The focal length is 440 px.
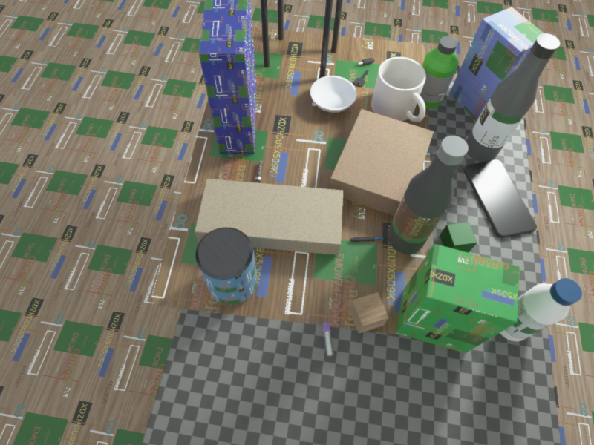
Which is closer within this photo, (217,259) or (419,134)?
(217,259)

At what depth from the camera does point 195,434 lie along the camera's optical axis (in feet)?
1.84

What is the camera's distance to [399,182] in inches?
27.52

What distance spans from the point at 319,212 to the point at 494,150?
1.081 ft

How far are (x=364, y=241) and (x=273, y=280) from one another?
6.24 inches

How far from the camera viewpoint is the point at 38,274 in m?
1.30

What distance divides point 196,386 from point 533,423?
1.466 feet

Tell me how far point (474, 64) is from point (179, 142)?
107.0 cm

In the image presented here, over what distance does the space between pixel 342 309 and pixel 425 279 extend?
0.16m

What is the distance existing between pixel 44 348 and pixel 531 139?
171.9cm

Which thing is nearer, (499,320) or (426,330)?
(499,320)

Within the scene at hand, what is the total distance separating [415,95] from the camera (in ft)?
2.49

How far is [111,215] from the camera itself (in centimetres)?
140.6

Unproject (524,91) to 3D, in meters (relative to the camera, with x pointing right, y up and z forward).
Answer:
(0.333, 0.192, 0.642)

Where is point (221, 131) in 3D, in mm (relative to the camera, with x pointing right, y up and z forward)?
(-123, 149, 719)

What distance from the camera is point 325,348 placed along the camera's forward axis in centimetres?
61.0

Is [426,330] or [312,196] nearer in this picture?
[426,330]

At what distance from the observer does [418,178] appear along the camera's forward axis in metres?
0.56

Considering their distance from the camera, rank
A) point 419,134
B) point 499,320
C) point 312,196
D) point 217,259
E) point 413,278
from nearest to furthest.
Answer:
point 499,320
point 217,259
point 413,278
point 312,196
point 419,134

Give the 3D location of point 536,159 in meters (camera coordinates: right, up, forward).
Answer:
(0.848, 0.222, 1.555)

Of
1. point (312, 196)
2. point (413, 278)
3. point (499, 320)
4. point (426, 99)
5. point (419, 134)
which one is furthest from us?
point (426, 99)

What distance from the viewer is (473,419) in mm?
576

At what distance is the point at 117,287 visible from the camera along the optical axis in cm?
129.1
